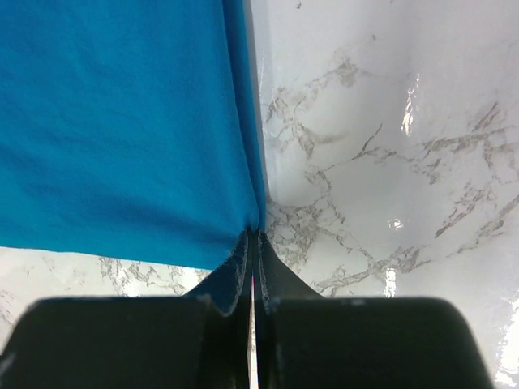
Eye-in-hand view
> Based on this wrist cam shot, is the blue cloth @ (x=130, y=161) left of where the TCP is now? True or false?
true
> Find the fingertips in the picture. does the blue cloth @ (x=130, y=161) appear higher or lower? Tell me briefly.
The blue cloth @ (x=130, y=161) is higher in the picture.
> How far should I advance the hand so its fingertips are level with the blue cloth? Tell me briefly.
Still 1.0 inches.
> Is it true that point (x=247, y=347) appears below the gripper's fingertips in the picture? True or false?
True.
